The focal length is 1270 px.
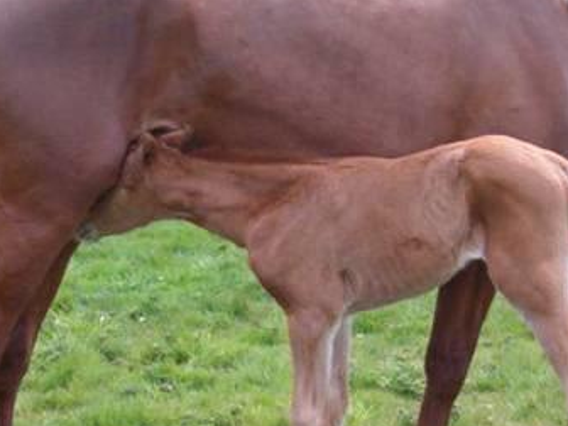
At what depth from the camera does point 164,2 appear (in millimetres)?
4394

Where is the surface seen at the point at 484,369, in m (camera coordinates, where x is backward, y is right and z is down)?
(-6.57, 1.05, 0.82)

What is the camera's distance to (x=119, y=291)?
8055 mm

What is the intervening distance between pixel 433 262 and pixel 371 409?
6.81 feet

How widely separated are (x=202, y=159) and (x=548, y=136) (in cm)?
130

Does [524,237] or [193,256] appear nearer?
[524,237]

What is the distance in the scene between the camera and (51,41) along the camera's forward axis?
431 cm

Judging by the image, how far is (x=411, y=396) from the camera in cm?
625

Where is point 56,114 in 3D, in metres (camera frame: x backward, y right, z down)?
(-4.26, -0.74, -0.32)

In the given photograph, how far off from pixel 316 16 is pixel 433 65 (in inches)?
18.0

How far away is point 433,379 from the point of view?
15.7 ft

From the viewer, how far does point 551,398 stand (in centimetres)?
606

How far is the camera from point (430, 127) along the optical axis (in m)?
4.57

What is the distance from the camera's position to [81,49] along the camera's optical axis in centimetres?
432

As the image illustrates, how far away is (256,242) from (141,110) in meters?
0.63

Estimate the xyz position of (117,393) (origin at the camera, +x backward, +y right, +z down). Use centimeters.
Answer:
(-627, -81, 88)

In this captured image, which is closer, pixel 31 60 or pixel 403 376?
pixel 31 60

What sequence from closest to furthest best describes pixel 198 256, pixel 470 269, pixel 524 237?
pixel 524 237 → pixel 470 269 → pixel 198 256

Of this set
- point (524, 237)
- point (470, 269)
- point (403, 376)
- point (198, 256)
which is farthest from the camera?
point (198, 256)

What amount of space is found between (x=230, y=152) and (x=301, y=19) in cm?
53

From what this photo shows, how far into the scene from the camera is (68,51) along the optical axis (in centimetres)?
431

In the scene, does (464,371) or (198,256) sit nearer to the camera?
(464,371)

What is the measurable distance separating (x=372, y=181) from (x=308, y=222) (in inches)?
9.8
